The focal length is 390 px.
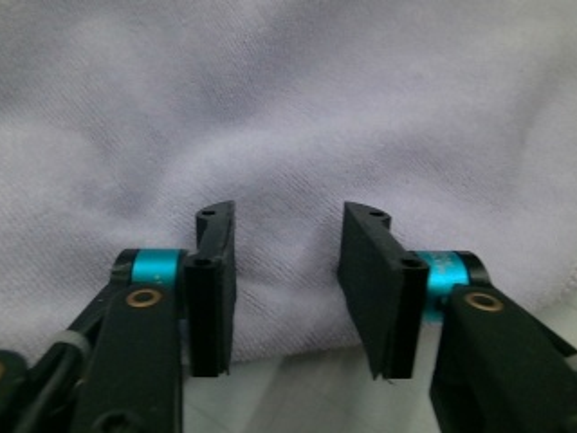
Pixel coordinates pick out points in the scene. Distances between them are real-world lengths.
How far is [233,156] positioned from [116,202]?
0.116 feet

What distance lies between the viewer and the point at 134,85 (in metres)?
0.119

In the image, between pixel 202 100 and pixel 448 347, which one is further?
pixel 202 100

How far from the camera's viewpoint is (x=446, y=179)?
0.445 ft

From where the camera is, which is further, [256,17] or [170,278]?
[256,17]

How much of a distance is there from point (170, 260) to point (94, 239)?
2.8 cm

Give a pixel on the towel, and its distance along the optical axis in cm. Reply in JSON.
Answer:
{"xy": [247, 136], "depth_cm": 12.0}

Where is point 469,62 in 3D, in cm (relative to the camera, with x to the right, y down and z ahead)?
(6.9, -6.0, 15.8)

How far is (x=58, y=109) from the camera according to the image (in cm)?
10.8

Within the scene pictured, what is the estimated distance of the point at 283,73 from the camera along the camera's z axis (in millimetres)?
139

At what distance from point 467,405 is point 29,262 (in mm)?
96

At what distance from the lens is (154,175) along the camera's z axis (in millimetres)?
109

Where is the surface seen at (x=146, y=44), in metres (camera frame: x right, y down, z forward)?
(-0.048, -0.058, 0.127)

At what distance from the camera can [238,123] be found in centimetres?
12.5

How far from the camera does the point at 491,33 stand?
16.3 centimetres

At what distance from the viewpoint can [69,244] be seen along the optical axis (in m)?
0.091

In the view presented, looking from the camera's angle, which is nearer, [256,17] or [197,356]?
[197,356]

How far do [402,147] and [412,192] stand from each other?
1.6 centimetres
